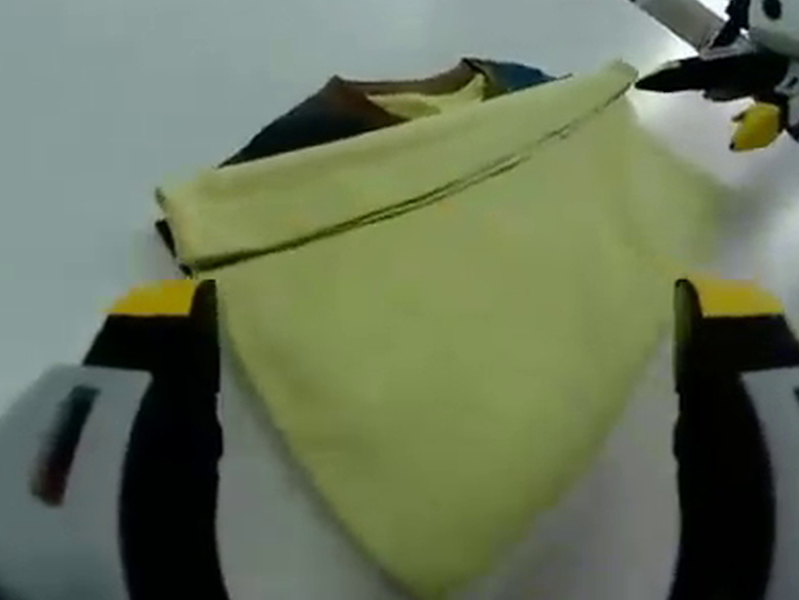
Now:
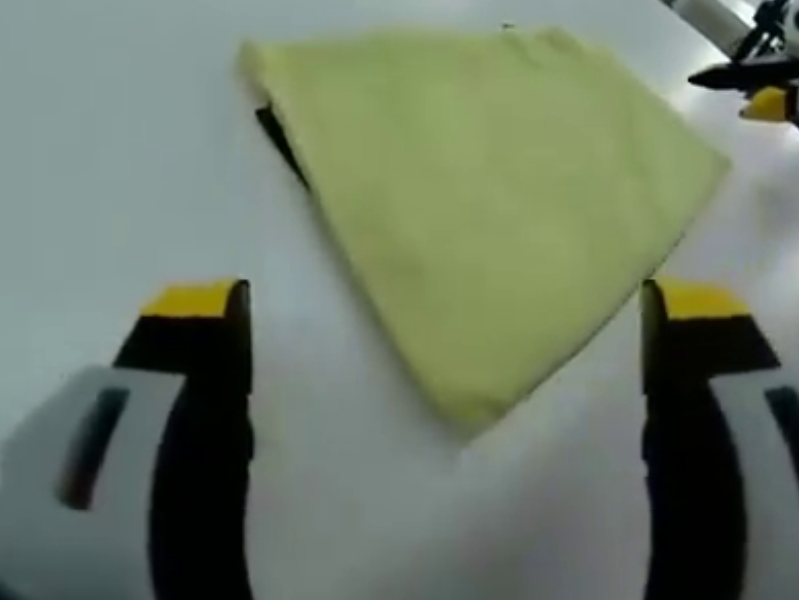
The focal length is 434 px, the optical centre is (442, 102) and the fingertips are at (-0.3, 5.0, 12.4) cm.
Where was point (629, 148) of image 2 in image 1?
[612, 171]
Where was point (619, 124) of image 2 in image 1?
[600, 147]
